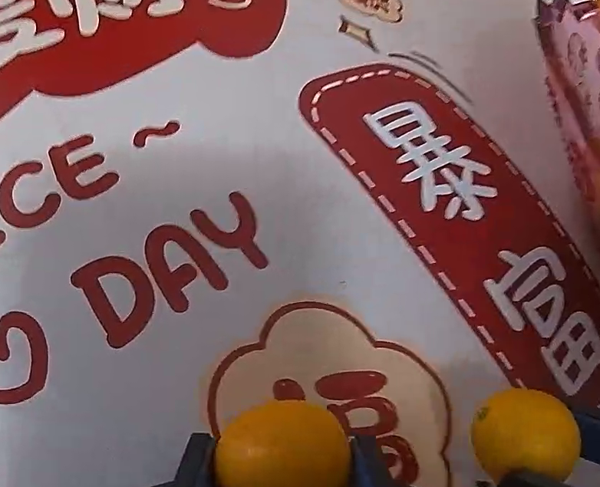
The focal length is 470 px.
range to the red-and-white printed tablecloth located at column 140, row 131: 18.4 cm
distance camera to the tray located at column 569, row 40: 23.9 cm
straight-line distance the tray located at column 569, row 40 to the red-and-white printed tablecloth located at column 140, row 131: 25.0 cm
